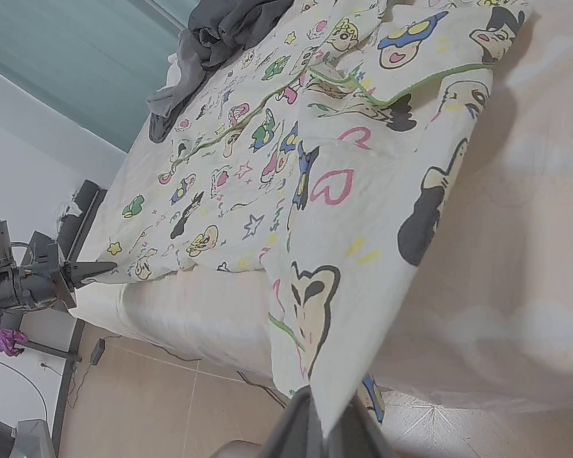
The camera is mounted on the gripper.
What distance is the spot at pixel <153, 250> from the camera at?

About 0.394 m

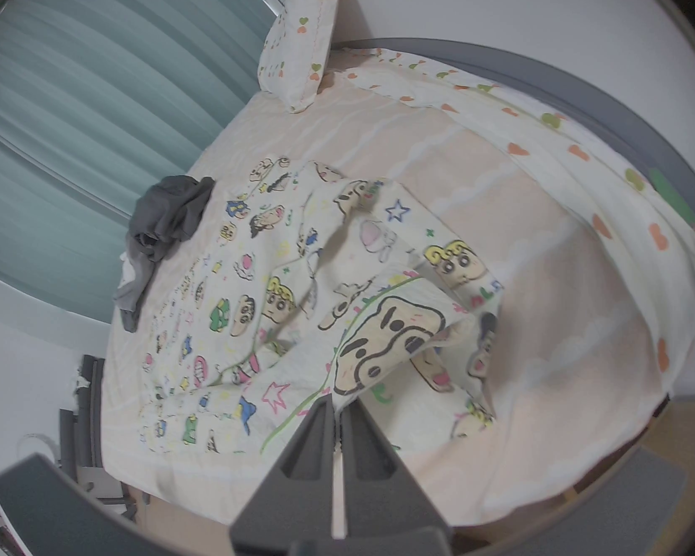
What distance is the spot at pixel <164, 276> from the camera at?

About 0.491 m

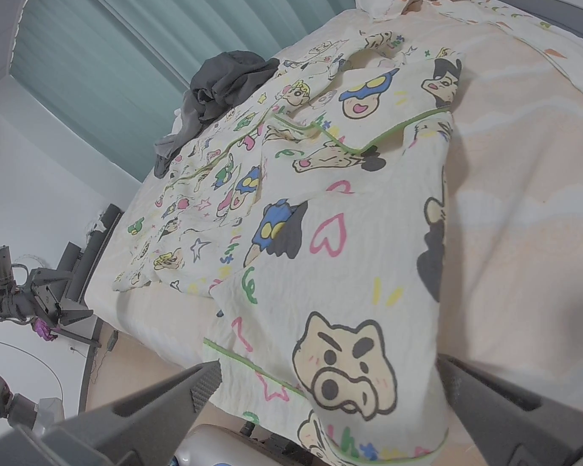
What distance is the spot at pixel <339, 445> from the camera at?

About 0.065 m

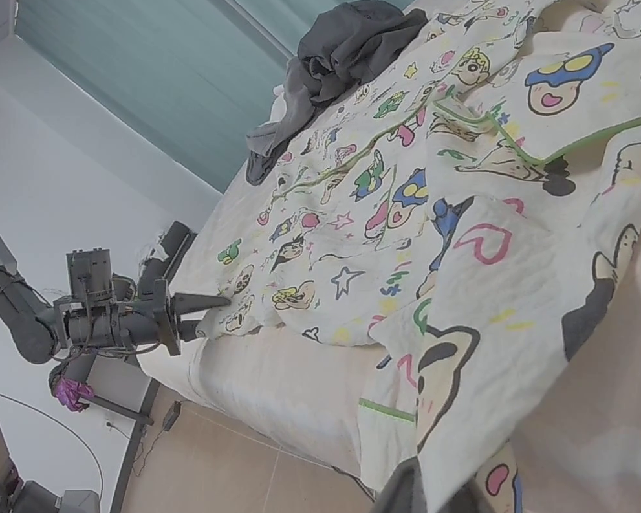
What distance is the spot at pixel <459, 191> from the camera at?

About 0.132 m

